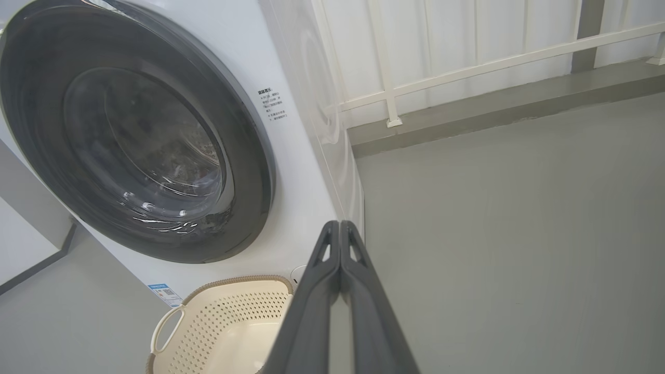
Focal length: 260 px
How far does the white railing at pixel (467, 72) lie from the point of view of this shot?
About 101.5 cm.
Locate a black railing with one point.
Not visible.
